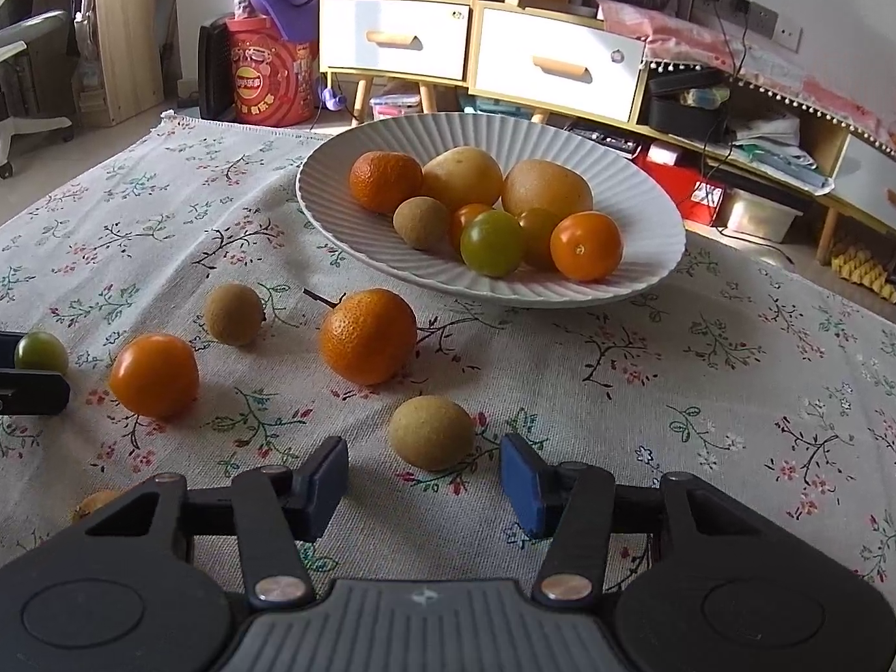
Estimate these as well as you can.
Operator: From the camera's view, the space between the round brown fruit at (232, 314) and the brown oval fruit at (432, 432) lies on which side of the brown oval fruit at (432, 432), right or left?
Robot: Left.
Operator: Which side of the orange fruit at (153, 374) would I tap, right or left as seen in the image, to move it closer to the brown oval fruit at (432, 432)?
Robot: Left.
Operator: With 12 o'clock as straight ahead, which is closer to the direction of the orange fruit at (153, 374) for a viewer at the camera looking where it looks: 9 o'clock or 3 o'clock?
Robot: 9 o'clock.
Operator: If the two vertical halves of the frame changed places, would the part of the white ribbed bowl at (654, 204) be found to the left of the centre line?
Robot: Yes.
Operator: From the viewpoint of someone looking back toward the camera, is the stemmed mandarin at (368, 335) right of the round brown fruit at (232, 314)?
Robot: No.
